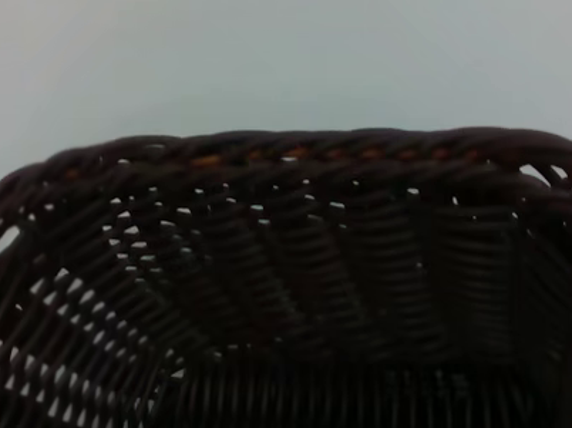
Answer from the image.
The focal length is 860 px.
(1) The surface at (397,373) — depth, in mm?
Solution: Estimated at 282 mm.
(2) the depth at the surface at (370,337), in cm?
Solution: It's about 27.8 cm away.
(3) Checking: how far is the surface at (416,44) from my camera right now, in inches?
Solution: I'd estimate 14.0 in.
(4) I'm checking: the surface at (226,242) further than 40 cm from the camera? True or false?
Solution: false
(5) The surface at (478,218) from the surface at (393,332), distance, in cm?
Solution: I'd say 6.9 cm.
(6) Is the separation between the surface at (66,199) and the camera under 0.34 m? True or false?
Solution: true
